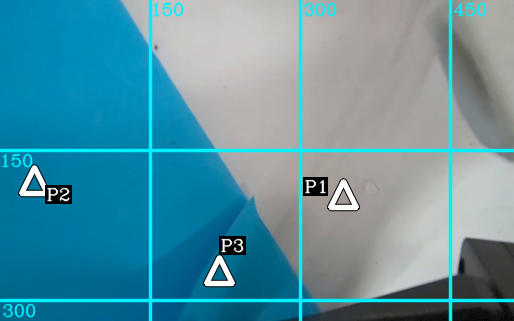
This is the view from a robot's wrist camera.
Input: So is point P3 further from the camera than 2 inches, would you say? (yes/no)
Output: Yes.
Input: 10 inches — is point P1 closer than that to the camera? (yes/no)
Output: Yes.
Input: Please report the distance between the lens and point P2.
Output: Approx. 2.8 inches.
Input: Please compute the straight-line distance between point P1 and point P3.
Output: Approx. 2.6 inches.
